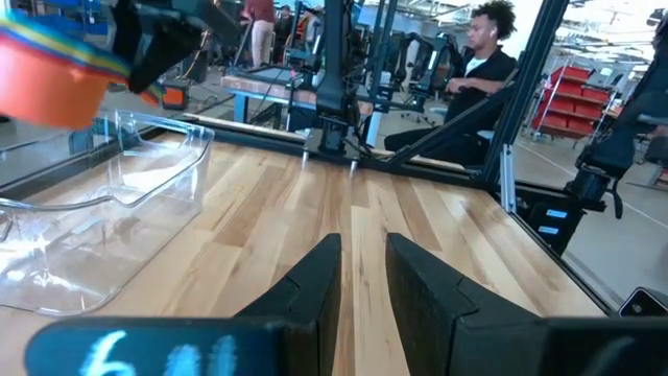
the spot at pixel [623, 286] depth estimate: 7.5 ft.
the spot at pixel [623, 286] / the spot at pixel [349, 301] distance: 9.2 ft.
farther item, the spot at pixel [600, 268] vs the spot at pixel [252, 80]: The spot at pixel [600, 268].
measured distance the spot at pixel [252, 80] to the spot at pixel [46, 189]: 4.7 ft.
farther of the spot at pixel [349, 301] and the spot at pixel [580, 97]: The spot at pixel [580, 97].
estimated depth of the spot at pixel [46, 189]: 1.4 ft.
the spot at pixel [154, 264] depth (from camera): 1.1 ft.
